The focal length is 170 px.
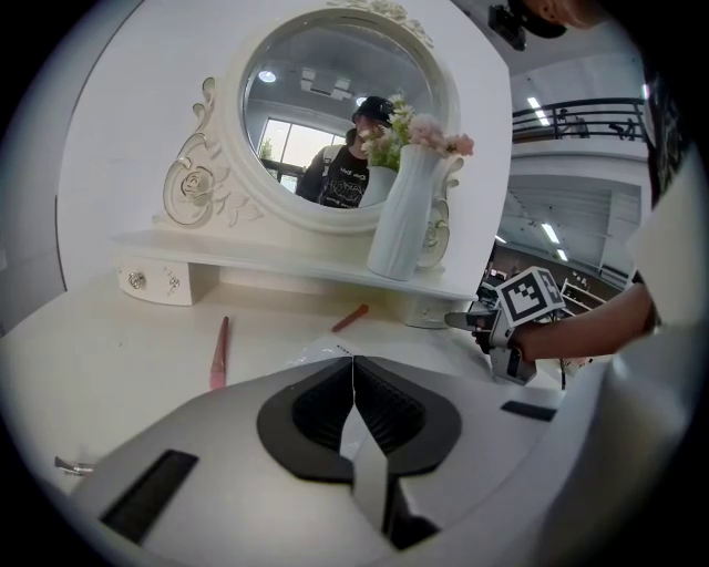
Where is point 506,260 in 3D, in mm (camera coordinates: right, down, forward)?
(4613, -598, 3956)

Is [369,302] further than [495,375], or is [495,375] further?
[369,302]

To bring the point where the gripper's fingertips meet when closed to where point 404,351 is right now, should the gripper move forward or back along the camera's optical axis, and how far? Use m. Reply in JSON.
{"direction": "forward", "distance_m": 0.136}

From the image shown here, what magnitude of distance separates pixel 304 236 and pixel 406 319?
26.5 centimetres

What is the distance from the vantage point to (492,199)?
1.456ft

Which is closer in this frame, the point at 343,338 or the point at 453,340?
the point at 343,338

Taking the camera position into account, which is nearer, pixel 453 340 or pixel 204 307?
pixel 204 307

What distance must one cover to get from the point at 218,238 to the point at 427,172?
1.287 ft

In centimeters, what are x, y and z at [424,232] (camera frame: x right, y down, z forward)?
(12.6, -8.6, 27.5)

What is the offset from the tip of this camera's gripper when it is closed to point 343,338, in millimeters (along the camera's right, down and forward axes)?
(-22, 33, 132)

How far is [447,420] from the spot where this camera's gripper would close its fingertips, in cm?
7.0

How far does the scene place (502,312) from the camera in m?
0.196

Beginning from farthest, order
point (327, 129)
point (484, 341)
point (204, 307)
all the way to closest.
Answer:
point (327, 129) → point (484, 341) → point (204, 307)

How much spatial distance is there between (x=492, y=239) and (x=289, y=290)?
699mm

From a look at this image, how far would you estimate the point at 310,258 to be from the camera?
0.282 metres

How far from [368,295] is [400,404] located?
0.326 m

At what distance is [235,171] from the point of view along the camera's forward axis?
0.228 meters

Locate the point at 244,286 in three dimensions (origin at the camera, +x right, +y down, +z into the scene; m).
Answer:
(-0.220, 0.011, 0.303)

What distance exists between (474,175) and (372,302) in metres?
0.481

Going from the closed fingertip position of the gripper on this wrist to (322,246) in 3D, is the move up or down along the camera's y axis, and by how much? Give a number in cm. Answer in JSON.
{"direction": "up", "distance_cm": 12.3}

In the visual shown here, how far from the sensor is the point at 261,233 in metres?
0.291

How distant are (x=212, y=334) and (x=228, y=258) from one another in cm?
10.0

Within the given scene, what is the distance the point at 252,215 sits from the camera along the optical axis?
0.274 m

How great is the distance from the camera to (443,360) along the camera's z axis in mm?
242

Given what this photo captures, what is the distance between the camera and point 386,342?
0.846 ft

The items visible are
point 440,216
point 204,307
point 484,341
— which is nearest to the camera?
point 204,307

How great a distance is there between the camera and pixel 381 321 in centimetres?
32.0
